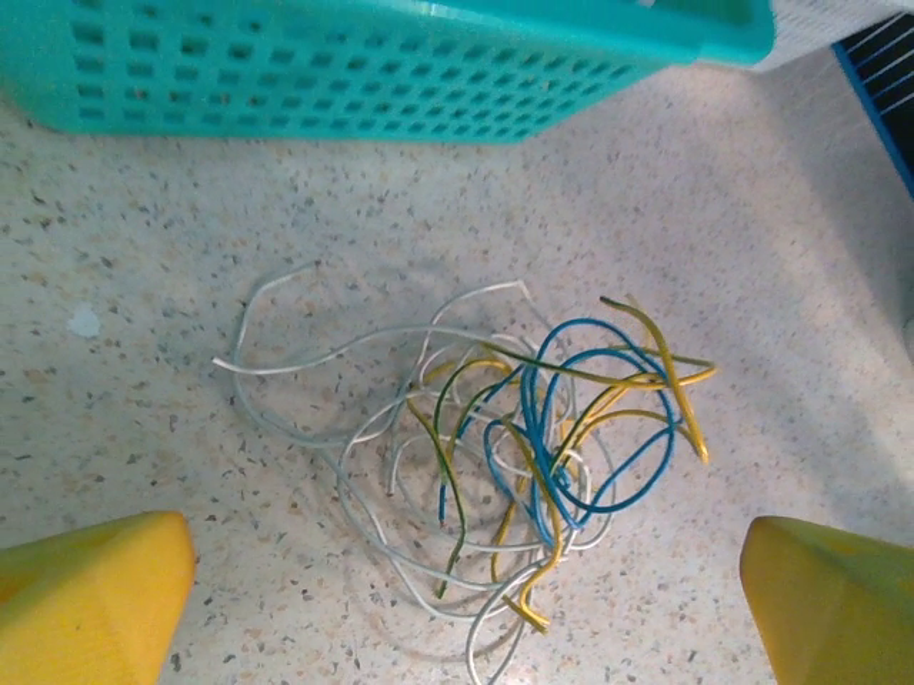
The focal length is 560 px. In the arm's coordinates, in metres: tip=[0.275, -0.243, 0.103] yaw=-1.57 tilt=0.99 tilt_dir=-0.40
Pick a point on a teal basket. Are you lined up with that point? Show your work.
Teal basket: at (386, 64)
Going straight down, the gripper lands at: (313, 559)
Error right in the image ≈ -0.011 m (measured in the arm's xy plane; from this camera angle, the point appears right of the landing spot)
Error up in the image ≈ 0.135 m
Image right, in the arm's axes = (cos(yaw), sin(yaw)) = (cos(-1.57), sin(-1.57)) = (0.001, -1.000)
Image up, in the arm's axes = (-sin(yaw), cos(yaw)) = (1.000, 0.001)
Move = error right × image right + error up × image up = -0.011 × (0.001, -1.000) + 0.135 × (1.000, 0.001) = (0.135, 0.011) m
Target = tip + move = (0.275, -0.243) + (0.135, 0.011) = (0.410, -0.232) m
Distance to move = √(0.135² + 0.011²) = 0.135 m
Lined up (within 0.02 m)? 0.135 ≥ 0.02, so no
